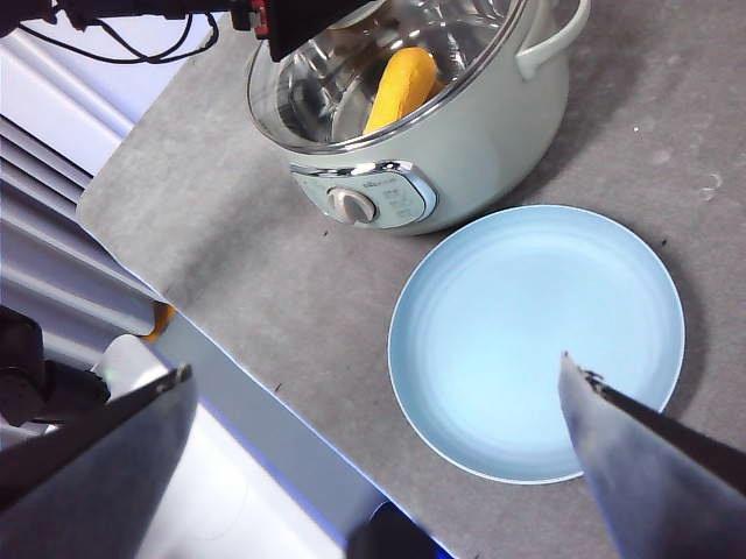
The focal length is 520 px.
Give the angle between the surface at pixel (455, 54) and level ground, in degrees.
37°
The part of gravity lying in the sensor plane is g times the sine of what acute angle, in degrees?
39°
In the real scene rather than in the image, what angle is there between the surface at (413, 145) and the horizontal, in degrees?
81°
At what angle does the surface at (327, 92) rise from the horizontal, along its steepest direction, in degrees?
79°
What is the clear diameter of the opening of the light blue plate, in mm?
189 millimeters
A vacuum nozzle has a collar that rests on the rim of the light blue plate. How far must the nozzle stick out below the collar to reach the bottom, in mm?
18 millimeters
